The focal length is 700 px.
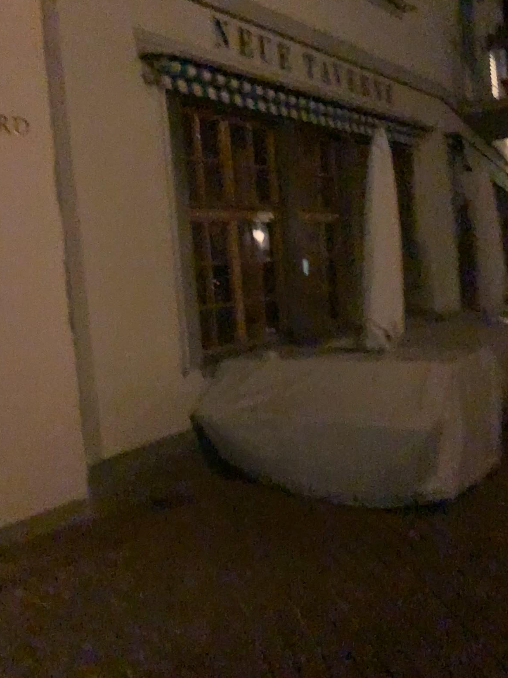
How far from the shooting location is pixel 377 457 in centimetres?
417

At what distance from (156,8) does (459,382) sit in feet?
10.8

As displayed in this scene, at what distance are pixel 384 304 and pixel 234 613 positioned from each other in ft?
7.54

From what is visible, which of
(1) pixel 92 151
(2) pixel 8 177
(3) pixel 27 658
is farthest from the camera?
(1) pixel 92 151

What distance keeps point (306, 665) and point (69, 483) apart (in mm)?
2094

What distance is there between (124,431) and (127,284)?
971mm

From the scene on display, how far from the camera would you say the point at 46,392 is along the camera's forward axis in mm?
4185

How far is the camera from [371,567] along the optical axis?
361 cm

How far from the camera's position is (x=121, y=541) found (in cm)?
399

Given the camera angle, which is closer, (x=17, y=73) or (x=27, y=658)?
(x=27, y=658)

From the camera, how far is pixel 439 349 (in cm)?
481

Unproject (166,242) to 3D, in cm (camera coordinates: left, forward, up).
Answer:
(62, 495, 69)

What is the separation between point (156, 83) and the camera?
4878mm

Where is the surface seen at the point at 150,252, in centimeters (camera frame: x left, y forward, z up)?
(72, 483, 60)

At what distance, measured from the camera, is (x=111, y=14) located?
14.9 feet

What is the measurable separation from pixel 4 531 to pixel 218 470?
5.15 feet

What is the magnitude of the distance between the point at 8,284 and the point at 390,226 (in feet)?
8.13

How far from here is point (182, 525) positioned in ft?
13.9

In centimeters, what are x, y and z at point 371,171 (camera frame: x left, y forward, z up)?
(-80, 467, 114)

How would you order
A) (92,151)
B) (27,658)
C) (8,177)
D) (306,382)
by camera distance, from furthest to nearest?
(306,382), (92,151), (8,177), (27,658)

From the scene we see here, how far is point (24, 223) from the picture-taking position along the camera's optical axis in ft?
13.3
